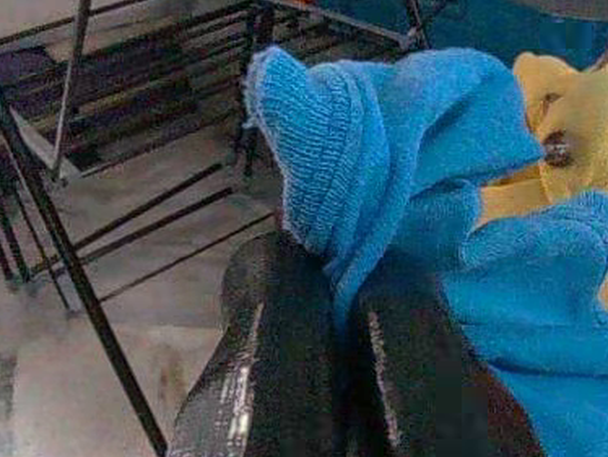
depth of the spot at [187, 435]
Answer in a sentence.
The range from the camera to the spot at [187, 435] is 0.065 metres.
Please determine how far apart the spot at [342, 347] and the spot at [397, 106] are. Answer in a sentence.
The estimated distance from the spot at [397, 106] to the spot at [342, 347] is 0.032 metres.
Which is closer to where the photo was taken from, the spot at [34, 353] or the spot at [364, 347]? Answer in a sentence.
Between the spot at [34, 353] and the spot at [364, 347], the lens is nearest to the spot at [364, 347].
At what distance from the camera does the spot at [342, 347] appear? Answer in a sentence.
From where the picture was taken, the spot at [342, 347] is about 0.074 metres away.
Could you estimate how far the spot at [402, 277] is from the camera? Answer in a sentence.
The depth of the spot at [402, 277] is 0.077 metres.
